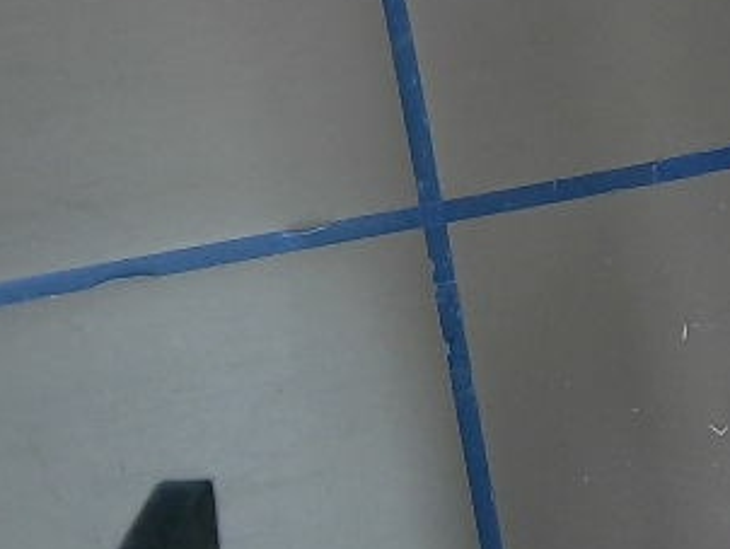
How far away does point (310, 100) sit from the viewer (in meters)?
0.473

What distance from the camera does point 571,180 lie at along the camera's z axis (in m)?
0.478

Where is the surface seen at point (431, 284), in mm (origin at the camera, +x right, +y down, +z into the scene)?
(29, 4, 487)

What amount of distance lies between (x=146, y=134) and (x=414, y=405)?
162 mm

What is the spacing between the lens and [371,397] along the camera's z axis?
0.497 m

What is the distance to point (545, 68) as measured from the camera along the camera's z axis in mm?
469

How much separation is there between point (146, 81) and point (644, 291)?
229mm

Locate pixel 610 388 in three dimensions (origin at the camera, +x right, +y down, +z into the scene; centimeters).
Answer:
(10.8, 5.0, 49.5)

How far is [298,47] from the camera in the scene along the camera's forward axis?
0.468 meters

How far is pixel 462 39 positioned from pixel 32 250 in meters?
0.199

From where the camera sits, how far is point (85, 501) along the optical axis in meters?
0.507

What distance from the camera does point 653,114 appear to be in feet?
1.548

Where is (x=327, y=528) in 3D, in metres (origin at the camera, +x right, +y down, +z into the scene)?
(-0.016, 0.111, 0.509)

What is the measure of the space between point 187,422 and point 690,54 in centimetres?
26.7

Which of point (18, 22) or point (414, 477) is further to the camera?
point (414, 477)

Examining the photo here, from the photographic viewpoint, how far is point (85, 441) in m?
0.502

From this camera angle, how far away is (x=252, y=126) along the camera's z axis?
47.5 cm

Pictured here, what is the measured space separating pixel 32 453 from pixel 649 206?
28.4 centimetres

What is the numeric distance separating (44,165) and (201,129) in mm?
66

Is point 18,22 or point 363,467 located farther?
point 363,467
